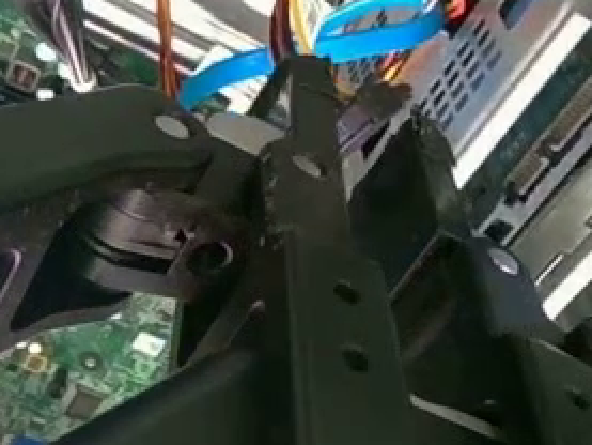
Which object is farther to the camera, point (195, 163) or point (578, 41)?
point (578, 41)

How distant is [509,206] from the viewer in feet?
0.630

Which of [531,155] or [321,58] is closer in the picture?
[321,58]

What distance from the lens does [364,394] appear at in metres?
0.077

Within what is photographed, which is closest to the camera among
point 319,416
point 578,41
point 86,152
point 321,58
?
point 319,416

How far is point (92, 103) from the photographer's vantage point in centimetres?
10.5

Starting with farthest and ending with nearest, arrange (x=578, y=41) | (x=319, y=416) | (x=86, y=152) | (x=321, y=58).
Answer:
(x=578, y=41) > (x=321, y=58) > (x=86, y=152) > (x=319, y=416)

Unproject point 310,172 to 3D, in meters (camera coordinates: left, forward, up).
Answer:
(-0.002, 0.116, 0.007)

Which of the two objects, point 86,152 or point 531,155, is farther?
point 531,155

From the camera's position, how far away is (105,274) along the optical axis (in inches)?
4.14

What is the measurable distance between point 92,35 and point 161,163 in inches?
9.29

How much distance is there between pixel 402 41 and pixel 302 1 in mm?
46

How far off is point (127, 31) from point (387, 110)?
192 millimetres

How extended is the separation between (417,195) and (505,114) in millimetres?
60

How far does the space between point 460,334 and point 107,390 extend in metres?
0.336

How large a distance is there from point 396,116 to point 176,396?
95mm

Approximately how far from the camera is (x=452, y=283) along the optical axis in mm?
120

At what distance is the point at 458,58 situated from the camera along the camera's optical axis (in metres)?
0.221

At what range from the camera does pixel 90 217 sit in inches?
4.01

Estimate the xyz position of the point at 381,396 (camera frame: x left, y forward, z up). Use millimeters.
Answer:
(-8, 78, -16)

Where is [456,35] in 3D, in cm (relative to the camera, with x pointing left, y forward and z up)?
(-4.4, 23.0, 5.1)

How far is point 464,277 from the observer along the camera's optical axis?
4.65 inches

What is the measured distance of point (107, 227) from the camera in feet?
0.338
